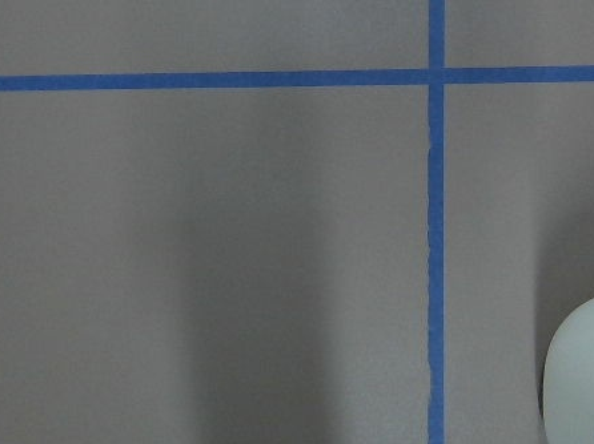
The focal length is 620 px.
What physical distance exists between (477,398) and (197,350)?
18.0cm

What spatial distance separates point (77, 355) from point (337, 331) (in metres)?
0.17

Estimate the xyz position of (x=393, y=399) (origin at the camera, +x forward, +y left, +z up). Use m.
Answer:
(0.389, -0.061, -0.112)

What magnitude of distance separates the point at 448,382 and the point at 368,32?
0.23m

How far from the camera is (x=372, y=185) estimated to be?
0.39 meters

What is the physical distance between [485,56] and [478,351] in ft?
0.60

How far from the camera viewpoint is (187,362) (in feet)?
1.34

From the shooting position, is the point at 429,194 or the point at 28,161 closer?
the point at 429,194

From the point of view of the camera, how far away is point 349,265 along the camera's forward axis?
0.39 metres

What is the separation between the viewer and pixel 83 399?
1.374 feet

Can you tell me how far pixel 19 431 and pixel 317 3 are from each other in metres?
0.34

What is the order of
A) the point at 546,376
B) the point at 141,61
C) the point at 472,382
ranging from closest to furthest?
the point at 546,376 → the point at 472,382 → the point at 141,61

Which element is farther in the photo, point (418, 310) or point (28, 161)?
point (28, 161)

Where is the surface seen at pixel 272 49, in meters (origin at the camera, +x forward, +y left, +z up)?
(0.393, 0.016, 0.110)

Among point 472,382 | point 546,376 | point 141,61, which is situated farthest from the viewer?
point 141,61

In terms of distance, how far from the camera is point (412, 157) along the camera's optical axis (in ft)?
1.25

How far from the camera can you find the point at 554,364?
342 mm

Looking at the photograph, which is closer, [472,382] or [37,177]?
[472,382]

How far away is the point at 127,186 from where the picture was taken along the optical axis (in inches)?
16.15

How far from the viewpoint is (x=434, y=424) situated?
38.5 cm

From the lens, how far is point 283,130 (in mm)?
393

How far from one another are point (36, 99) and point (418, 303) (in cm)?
28.3

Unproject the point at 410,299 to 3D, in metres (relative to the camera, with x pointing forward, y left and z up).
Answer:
(0.385, -0.072, -0.049)
